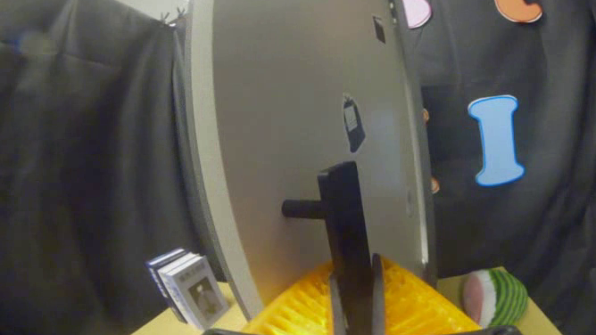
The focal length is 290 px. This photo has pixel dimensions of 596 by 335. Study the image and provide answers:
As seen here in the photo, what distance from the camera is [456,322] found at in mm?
78

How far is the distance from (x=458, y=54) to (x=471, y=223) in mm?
581

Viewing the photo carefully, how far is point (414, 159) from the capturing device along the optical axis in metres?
0.372

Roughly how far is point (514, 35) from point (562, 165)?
18.08 inches

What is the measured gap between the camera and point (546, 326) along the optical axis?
1.164 feet

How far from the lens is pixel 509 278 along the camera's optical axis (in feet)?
1.661

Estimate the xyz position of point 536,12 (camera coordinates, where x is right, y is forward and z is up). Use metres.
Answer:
(0.651, 0.504, 0.510)

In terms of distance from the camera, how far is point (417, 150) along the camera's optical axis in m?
0.368

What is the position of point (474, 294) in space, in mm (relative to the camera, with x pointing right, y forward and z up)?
(402, 558, -374)

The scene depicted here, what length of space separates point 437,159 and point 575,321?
100.6 cm

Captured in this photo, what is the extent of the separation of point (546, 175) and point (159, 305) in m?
1.374

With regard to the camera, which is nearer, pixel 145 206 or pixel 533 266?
pixel 533 266

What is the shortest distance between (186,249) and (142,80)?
28.77 inches

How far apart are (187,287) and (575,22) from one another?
4.553 feet

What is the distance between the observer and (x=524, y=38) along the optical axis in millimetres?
554

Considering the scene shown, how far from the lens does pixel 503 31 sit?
22.88 inches

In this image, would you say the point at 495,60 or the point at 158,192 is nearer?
the point at 495,60

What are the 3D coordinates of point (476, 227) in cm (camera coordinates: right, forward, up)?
(52.8, 75.2, -22.5)

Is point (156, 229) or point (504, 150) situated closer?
point (504, 150)

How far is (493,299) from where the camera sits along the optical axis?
18.39 inches

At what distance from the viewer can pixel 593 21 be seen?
1.305ft
